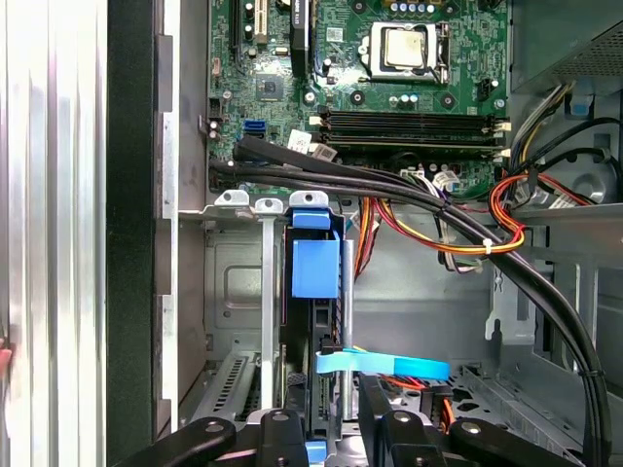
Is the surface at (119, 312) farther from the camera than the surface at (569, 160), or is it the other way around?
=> I think the surface at (569, 160).
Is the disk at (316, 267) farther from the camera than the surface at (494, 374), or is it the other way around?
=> I think the surface at (494, 374).
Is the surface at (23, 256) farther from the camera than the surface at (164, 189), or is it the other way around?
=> I think the surface at (23, 256).
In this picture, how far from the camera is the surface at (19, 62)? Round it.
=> Approximately 13 in.
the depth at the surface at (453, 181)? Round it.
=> 12 in, roughly.
